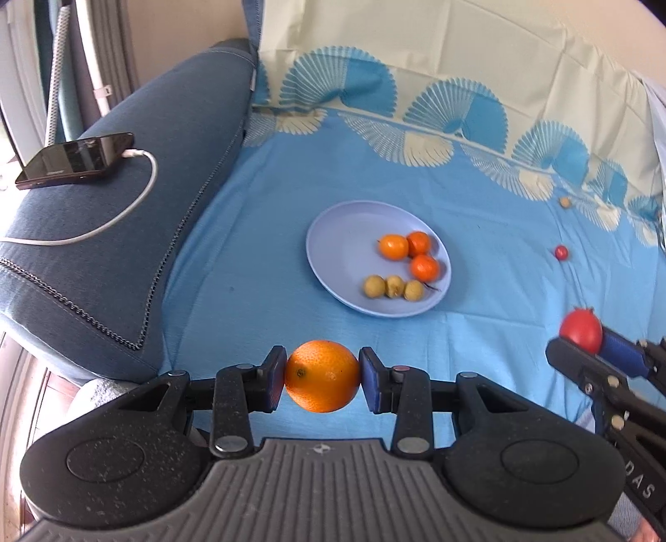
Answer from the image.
In this image, the depth of the surface at (x=194, y=259) is roughly 38 cm.
Relative to the camera, the surface at (x=485, y=62) sits at a depth of 50 cm.
The photo places the surface at (x=419, y=236) at a depth of 41 cm.
Seen from the camera, the surface at (x=490, y=67) lies at a depth of 51 cm.
Comparing the surface at (x=411, y=80) and the surface at (x=273, y=322), the smaller distance from the camera belongs to the surface at (x=273, y=322).
The vector from the surface at (x=194, y=259) to the surface at (x=304, y=238) has a length of 15 cm.
From where the picture was taken, the surface at (x=304, y=238) is about 43 cm away.
As the crow flies, the surface at (x=273, y=322) to the surface at (x=419, y=236) is 23 cm.
